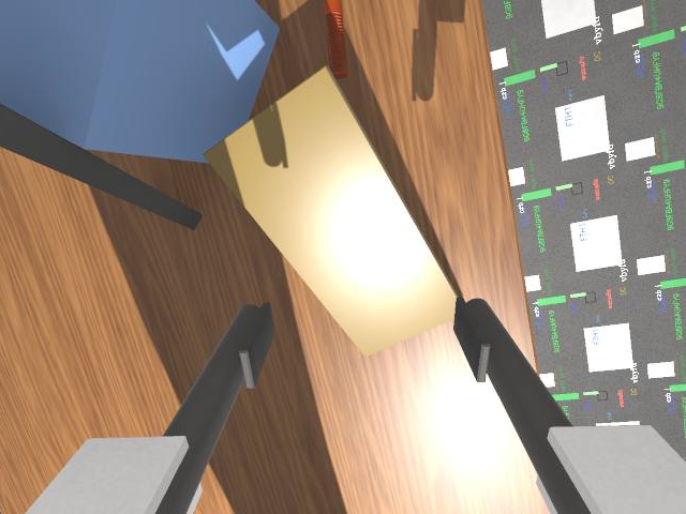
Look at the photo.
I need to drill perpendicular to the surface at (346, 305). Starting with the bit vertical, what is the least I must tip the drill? 20 degrees
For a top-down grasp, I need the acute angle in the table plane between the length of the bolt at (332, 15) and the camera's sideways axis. 84 degrees
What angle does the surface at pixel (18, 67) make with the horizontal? 0 degrees
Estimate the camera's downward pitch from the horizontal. 72 degrees
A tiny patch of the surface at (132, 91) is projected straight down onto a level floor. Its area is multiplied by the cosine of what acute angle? 90 degrees
